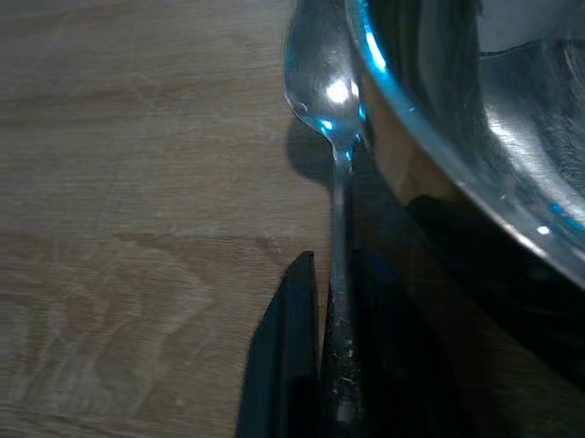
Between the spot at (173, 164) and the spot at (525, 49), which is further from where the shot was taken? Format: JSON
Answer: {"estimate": "spot at (173, 164)"}
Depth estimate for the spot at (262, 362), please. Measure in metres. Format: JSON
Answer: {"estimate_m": 0.072}
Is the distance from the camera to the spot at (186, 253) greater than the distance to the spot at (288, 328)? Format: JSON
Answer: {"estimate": true}
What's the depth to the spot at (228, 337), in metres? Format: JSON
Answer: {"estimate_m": 0.115}
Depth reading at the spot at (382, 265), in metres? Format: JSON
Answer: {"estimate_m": 0.089}
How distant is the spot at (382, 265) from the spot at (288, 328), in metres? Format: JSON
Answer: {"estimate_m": 0.028}
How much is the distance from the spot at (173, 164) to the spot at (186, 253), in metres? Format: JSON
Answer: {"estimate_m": 0.042}
